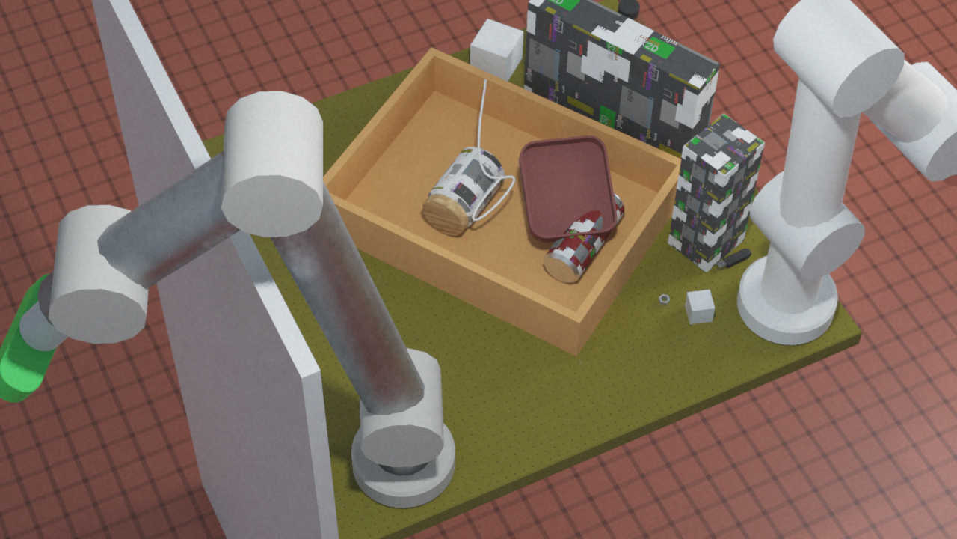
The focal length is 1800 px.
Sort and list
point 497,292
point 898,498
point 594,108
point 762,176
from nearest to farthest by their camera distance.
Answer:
point 497,292 → point 594,108 → point 898,498 → point 762,176

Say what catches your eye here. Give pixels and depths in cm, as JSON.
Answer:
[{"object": "jar", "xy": [462, 191], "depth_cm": 235.2}]

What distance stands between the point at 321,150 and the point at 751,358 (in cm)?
78.6

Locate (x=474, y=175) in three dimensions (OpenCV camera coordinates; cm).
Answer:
(-0.5, -12.4, 236.8)

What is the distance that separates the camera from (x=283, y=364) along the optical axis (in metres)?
1.85

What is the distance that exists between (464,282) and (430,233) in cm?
12.3

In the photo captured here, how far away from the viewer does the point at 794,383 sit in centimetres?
333.2

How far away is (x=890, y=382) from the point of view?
3337 mm

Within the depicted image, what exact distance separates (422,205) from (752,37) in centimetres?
162.4

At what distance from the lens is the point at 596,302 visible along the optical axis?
225.6 centimetres

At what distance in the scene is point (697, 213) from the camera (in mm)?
2299

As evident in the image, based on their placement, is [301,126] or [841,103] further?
[841,103]

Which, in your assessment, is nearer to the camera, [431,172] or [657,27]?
[431,172]

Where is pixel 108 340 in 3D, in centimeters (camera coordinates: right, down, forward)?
(-37.1, 7.2, 180.5)

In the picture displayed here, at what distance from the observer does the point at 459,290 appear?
232.3 cm

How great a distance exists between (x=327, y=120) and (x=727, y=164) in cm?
60.4

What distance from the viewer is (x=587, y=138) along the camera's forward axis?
93.32 inches

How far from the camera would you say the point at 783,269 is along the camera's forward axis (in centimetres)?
222.1
